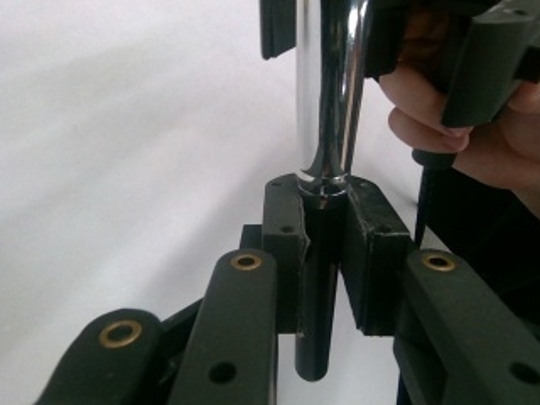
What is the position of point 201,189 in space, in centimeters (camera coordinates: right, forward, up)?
(-3.9, 20.8, 0.7)

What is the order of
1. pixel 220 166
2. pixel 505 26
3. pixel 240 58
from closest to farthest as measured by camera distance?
pixel 505 26 → pixel 220 166 → pixel 240 58

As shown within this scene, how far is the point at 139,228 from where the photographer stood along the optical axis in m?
0.174

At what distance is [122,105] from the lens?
0.680 ft

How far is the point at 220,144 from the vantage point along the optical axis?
236 mm

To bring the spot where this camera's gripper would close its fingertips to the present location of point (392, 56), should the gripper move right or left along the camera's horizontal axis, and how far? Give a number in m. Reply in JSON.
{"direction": "right", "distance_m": 0.043}

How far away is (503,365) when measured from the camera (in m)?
0.048

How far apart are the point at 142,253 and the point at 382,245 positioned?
12.4 cm

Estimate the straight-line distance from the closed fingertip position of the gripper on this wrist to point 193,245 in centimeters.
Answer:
9.2

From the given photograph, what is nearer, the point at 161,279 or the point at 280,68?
the point at 161,279

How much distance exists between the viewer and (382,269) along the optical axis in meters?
0.077

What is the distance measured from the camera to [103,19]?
0.235 meters

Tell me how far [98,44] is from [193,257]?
0.144 m

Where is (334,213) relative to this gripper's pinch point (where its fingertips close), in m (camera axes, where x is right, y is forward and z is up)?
(0.003, -0.019, 0.004)

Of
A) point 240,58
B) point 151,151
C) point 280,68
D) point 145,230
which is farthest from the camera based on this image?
point 280,68

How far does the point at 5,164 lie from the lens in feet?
0.507

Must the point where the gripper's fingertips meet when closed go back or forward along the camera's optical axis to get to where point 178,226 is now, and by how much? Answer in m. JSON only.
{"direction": "forward", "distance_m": 0.074}

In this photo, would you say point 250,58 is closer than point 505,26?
No

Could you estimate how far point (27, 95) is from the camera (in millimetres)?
177

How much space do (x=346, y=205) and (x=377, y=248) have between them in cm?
1.9

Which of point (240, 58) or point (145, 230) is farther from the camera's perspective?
point (240, 58)

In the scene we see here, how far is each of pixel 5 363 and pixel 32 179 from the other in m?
0.074

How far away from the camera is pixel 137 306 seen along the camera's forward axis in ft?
0.508

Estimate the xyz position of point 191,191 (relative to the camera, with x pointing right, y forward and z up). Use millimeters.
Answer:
(-43, 203, 6)

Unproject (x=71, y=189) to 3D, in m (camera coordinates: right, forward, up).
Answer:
(-0.089, 0.165, 0.006)

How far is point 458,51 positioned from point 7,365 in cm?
21.5

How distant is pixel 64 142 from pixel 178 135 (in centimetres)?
6.2
